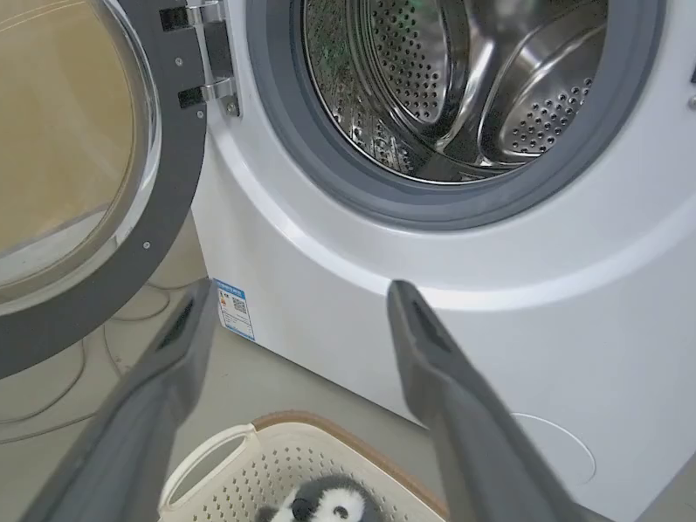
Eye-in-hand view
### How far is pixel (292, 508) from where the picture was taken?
41.3 cm.

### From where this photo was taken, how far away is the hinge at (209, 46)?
42.8 cm.

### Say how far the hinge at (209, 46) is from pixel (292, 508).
47.4 cm.

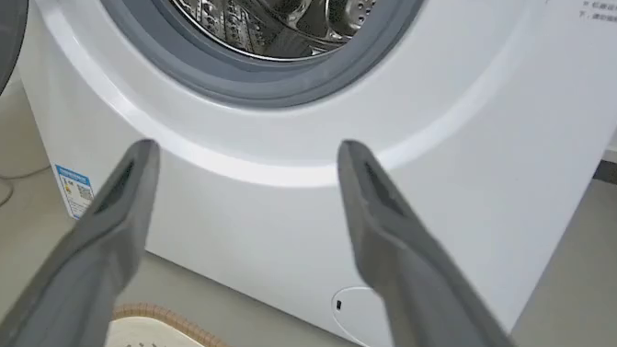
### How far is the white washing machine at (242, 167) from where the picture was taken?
47.8 cm.

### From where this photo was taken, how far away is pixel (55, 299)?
6.6 cm.

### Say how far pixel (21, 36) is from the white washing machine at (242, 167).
27.4 cm.

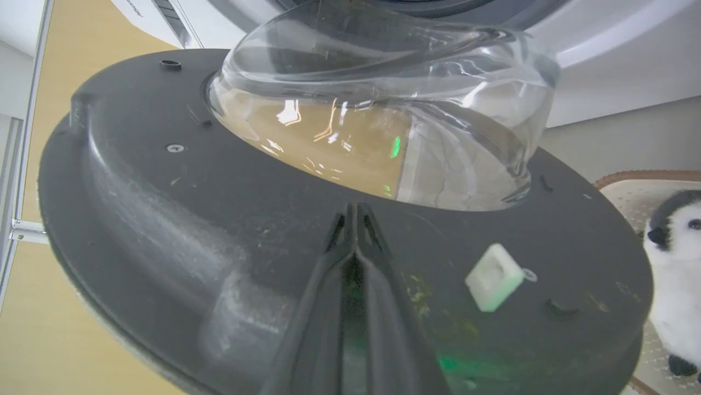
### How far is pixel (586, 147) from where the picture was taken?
49.9 cm.

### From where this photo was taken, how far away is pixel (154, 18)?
42.8 cm.

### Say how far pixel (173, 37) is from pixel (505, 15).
52.0 cm.

